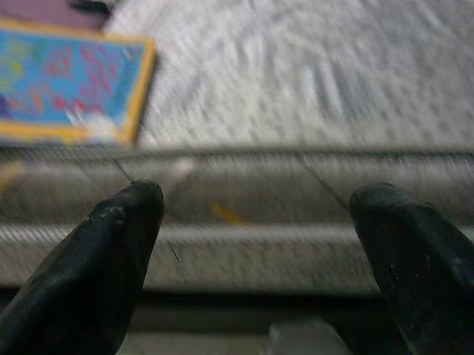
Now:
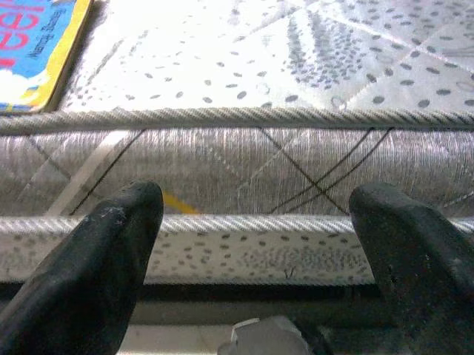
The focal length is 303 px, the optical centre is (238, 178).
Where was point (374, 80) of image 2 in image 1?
[387, 119]
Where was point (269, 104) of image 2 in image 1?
[303, 139]
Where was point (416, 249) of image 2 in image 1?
on the gripper
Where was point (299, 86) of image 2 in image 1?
[326, 126]
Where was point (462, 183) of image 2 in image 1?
[461, 201]
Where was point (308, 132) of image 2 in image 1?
[335, 161]
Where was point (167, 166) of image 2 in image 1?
[223, 188]
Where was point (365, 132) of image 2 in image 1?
[381, 161]
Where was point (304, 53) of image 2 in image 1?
[329, 97]
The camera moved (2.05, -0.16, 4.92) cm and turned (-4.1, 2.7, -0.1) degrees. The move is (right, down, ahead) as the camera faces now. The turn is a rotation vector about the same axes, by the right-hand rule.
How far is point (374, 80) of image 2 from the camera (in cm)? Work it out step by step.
Match in image 1: (387, 119)
Lens distortion: small
Corrected for the turn = (387, 119) rotated by (4.1, -2.7, 0.1) degrees = (372, 98)
Shift in y = 98 − 80 = 18 px
Pixels from centre = 98 − 178 = -80 px
Depth = (focal length × move down − pixels from centre × move ahead) ÷ shift = (303 × (-0.16) − (-80) × 4.92) ÷ 18 = (-48.48 − (-393.6)) ÷ 18 = 345.12 ÷ 18 = 19.2 cm
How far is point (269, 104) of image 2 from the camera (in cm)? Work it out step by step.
Match in image 1: (303, 139)
Lens distortion: small
Corrected for the turn = (303, 139) rotated by (4.1, -2.7, 0.1) degrees = (289, 117)
Shift in x = 289 − 269 = 20 px
Pixels from centre = 289 − 238 = 51 px
Depth = (focal length × move right − pixels from centre × move ahead) ÷ shift = (303 × 2.05 − 51 × 4.92) ÷ 20 = (621.15 − 250.92) ÷ 20 = 370.23 ÷ 20 = 18.5 cm
